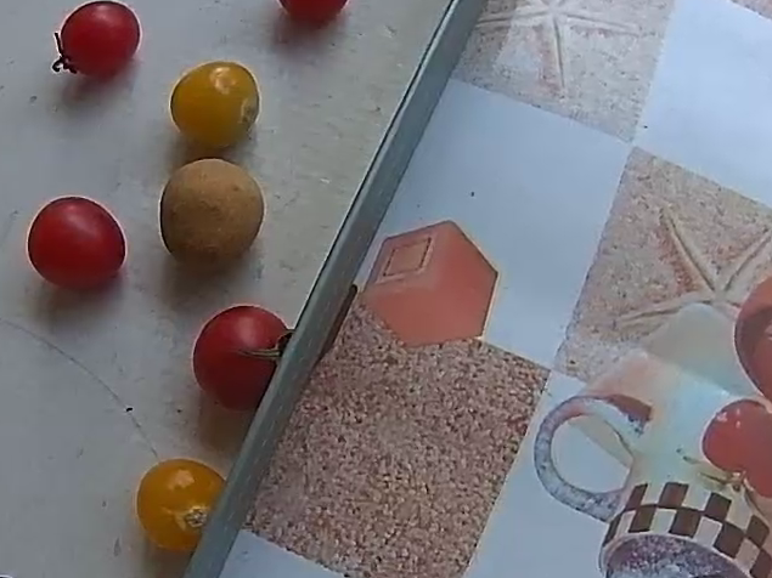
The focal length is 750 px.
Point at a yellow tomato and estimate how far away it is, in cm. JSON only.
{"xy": [179, 504], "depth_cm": 15.5}
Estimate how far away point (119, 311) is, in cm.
18.2
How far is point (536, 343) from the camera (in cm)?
17.4
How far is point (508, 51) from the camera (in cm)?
18.6
